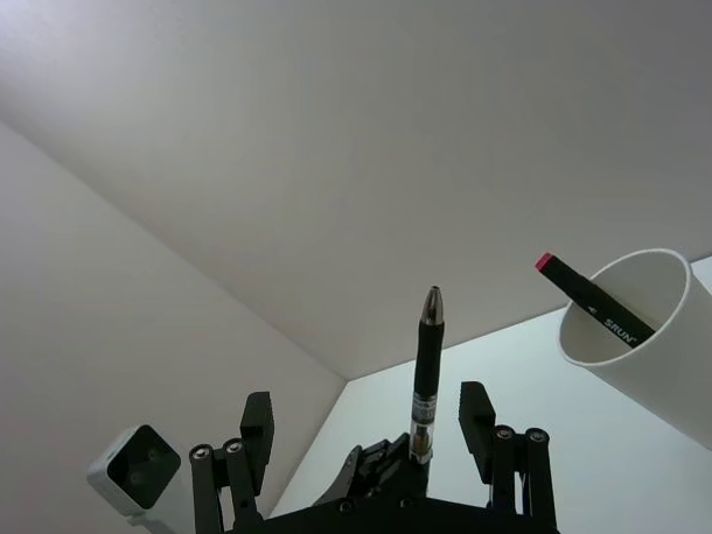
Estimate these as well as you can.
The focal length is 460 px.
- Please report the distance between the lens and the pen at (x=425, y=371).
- Roughly 21.1 cm.
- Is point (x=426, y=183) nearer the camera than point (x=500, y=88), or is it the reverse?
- point (x=500, y=88)
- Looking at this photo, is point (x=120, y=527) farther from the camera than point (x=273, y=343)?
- No
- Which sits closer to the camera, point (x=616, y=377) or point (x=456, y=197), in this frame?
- Going with point (x=616, y=377).
